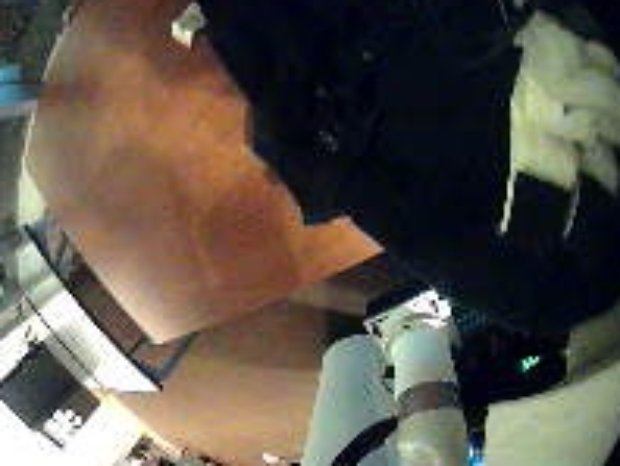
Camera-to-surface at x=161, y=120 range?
roughly 25.0 cm
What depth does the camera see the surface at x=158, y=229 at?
roughly 31.9 cm
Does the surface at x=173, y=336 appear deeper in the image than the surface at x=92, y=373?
no
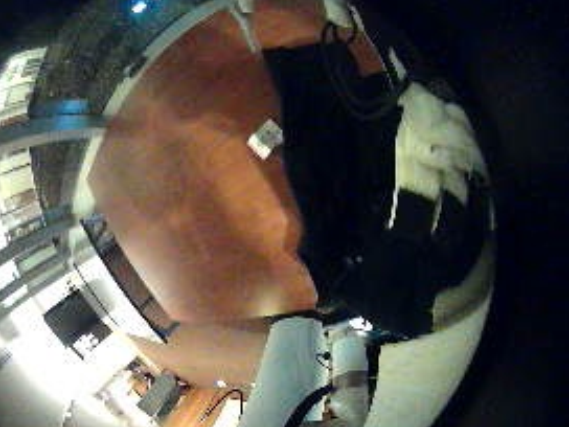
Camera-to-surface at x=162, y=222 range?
roughly 26.6 cm
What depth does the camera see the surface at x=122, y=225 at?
roughly 27.3 cm
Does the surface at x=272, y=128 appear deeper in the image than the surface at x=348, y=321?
no
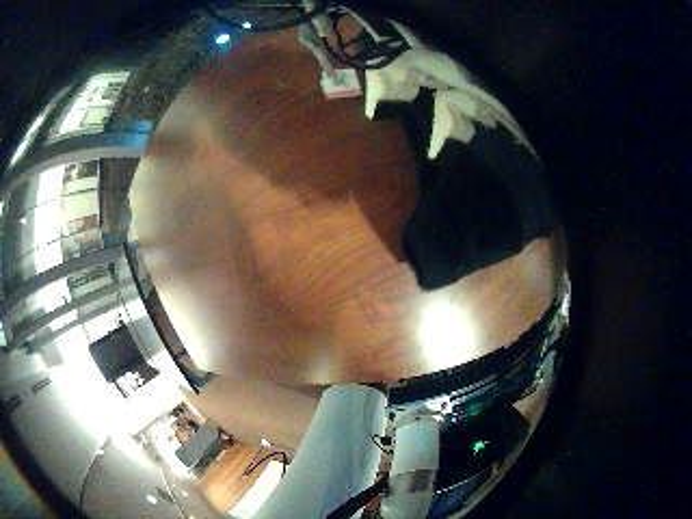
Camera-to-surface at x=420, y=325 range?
roughly 12.7 cm
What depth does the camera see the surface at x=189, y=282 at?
roughly 28.2 cm
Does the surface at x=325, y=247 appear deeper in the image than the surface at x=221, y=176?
no
